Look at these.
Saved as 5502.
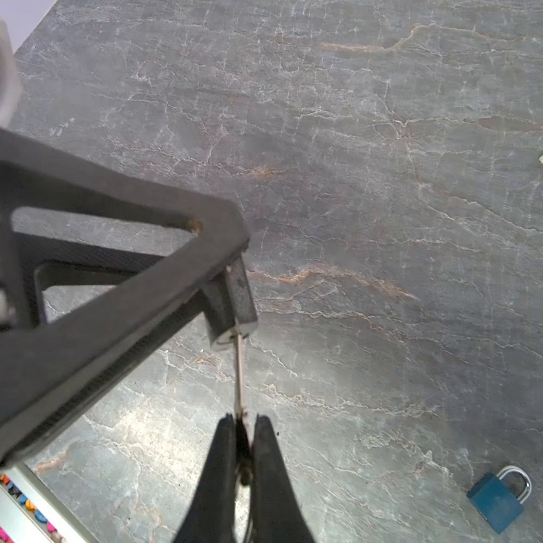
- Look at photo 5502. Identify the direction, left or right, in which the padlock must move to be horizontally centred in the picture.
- Left.
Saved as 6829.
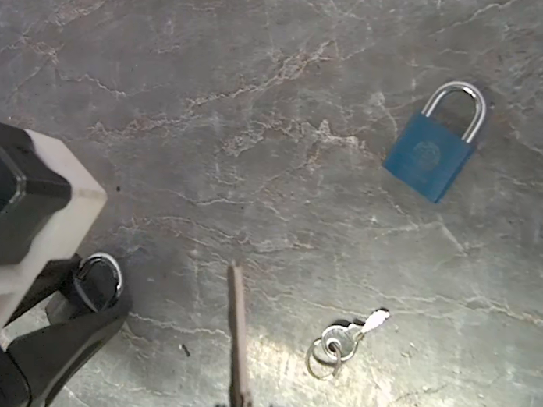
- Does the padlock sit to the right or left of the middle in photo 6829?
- Right.
